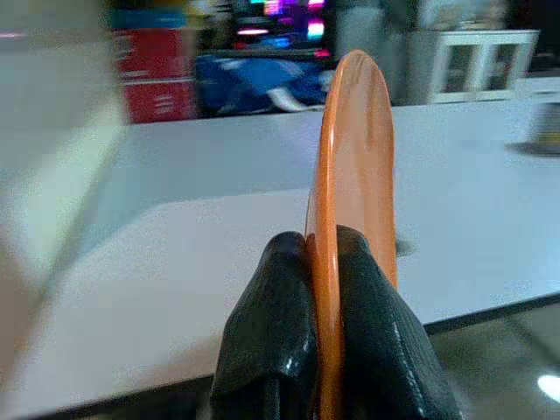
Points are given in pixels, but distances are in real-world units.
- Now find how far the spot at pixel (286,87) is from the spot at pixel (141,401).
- In the real scene, the spot at pixel (141,401) and the spot at pixel (286,87) are separated by 35.7 in, point to point.
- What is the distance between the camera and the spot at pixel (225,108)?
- The spot at pixel (225,108) is at a depth of 38.6 in.
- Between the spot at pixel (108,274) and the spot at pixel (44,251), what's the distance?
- The direct distance between the spot at pixel (108,274) and the spot at pixel (44,251) works out to 2.1 in.
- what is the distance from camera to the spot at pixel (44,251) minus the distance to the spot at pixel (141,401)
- The distance from the camera to the spot at pixel (44,251) exceeds that to the spot at pixel (141,401) by 3.3 in.
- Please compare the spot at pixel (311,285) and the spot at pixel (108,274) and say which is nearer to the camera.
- Of the two, the spot at pixel (311,285) and the spot at pixel (108,274), the one nearest the camera is the spot at pixel (311,285).
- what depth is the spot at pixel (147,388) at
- The spot at pixel (147,388) lies at roughly 8.7 in from the camera.
